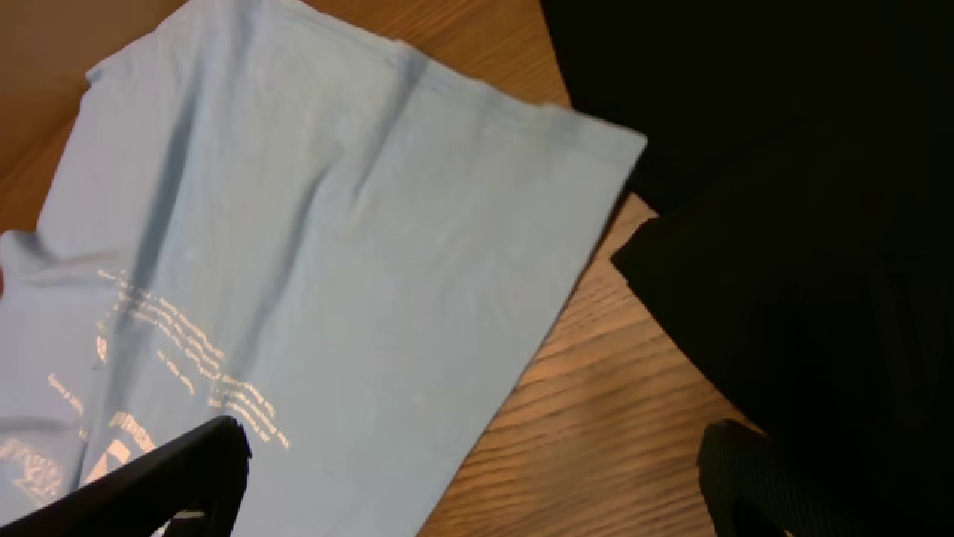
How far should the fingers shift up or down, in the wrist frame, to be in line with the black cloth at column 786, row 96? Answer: up by 5.1 centimetres
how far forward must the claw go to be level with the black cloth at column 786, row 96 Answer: 16.5 centimetres
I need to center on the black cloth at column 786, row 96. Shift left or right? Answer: right
